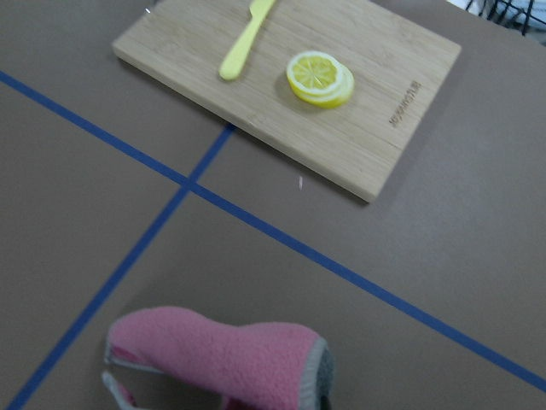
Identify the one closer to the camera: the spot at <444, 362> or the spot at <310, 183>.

spot at <444, 362>

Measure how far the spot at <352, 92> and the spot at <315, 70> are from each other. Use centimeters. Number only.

4.9

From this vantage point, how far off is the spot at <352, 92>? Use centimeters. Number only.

42.9

